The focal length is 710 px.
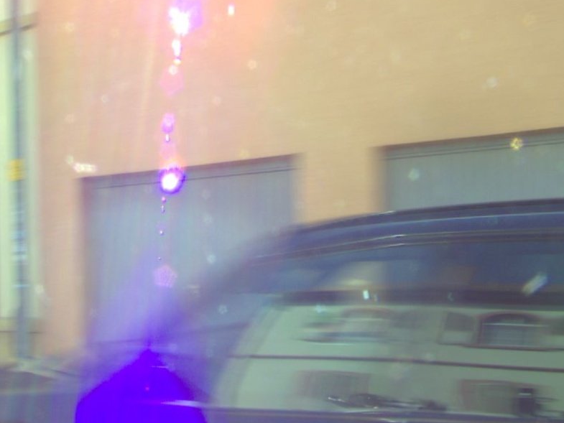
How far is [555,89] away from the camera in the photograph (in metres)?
5.66

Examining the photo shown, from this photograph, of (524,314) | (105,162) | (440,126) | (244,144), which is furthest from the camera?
(105,162)

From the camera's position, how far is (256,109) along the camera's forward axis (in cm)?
646

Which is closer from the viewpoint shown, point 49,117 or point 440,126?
point 440,126

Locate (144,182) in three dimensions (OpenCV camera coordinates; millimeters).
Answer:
(-1393, -283, 7063)

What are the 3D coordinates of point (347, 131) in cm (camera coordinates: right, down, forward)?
(51, -63, 615)

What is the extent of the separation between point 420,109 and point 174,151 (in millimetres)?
2217

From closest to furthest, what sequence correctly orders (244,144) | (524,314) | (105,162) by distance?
(524,314)
(244,144)
(105,162)

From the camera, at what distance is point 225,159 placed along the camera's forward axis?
6.51 m

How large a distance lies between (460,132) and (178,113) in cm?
250

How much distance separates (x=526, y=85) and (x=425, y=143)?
0.78 m

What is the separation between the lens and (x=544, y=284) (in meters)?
1.86

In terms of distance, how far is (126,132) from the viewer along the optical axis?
694cm

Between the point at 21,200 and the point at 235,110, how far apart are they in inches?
90.5

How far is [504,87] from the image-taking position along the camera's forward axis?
5.80m

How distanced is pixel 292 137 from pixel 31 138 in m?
2.92

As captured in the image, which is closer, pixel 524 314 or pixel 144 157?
pixel 524 314

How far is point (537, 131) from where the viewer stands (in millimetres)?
5693

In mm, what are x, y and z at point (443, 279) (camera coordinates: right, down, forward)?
(441, 186, 2097)

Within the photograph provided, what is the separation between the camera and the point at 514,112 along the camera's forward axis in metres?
5.74

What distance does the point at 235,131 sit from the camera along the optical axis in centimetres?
650

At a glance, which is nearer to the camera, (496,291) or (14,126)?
(496,291)

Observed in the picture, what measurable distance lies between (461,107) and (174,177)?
267 cm
